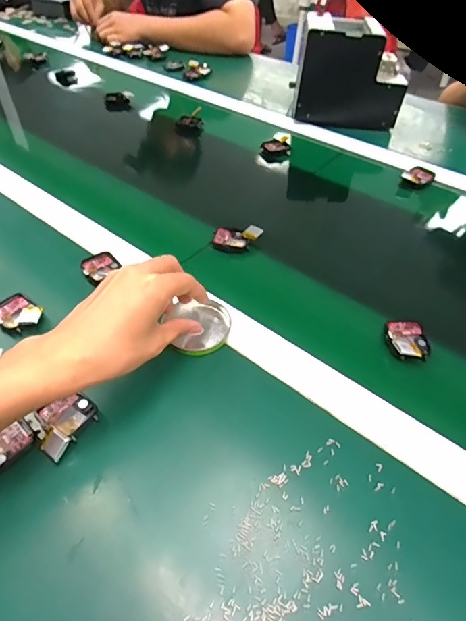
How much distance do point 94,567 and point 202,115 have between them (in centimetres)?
141.2

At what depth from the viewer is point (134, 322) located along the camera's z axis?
0.960 feet

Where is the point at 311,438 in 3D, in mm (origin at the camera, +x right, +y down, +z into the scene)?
(63, 102, 327)

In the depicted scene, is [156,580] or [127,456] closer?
[156,580]

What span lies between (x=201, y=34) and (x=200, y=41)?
1.6cm

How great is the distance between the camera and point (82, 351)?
27.9cm

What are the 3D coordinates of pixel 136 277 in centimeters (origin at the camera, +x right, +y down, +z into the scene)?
(-7.1, -2.4, 30.3)

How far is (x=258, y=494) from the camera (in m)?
0.30

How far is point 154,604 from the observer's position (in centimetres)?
25.6

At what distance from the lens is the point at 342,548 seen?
27.4 cm

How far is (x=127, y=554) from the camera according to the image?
27.4 cm

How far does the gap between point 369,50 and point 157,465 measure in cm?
69.6

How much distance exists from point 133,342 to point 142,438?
0.09 metres

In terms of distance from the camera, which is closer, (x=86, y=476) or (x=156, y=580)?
(x=156, y=580)

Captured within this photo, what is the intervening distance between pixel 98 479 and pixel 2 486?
0.07 metres

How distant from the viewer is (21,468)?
1.016 ft

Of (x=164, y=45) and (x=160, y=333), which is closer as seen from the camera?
(x=160, y=333)

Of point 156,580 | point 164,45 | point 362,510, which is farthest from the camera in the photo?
point 164,45

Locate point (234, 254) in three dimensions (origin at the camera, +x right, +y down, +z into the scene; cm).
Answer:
(0.2, -6.8, 49.8)

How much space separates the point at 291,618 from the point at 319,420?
0.14 meters

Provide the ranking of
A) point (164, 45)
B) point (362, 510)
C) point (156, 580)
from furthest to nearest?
point (164, 45), point (362, 510), point (156, 580)

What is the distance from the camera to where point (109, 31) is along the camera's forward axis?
1.04 metres

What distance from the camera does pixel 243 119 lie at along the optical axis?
4.874ft
